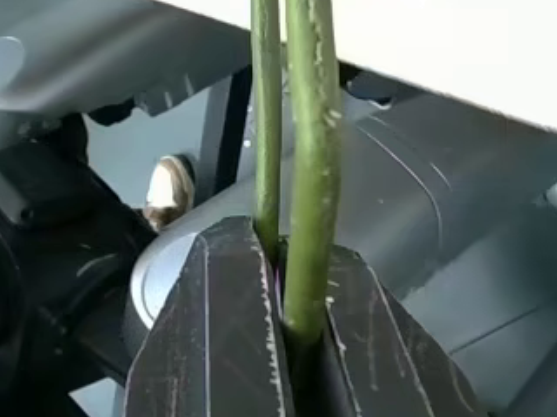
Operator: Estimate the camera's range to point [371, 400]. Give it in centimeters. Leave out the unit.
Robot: 6.2
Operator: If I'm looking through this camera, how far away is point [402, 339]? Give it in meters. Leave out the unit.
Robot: 0.069
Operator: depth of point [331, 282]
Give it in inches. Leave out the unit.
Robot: 2.9
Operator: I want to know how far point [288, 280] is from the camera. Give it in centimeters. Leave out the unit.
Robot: 7.0
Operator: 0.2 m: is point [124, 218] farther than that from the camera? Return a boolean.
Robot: true
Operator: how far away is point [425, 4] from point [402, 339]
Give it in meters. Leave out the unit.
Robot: 0.081
